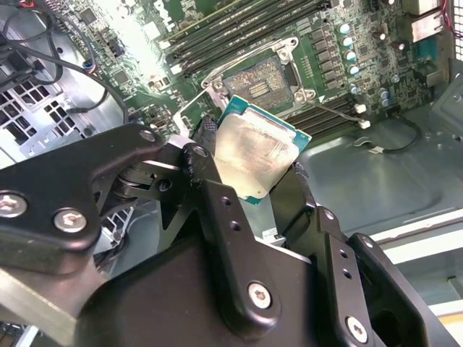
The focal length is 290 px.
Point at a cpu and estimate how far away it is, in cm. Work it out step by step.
Location: (256, 155)
Edge pixels: (216, 133), (285, 172)
Size in the image = sqrt((285 - 216)**2 + (172 - 133)**2) = 79 px
Actual size ~ 4.1 cm
Distance from the camera = focal length * actual size / size in the image = 290 * 4.1 / 79 = 15.1 cm
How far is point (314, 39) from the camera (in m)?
0.26
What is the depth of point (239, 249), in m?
0.07
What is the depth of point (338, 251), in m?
0.09
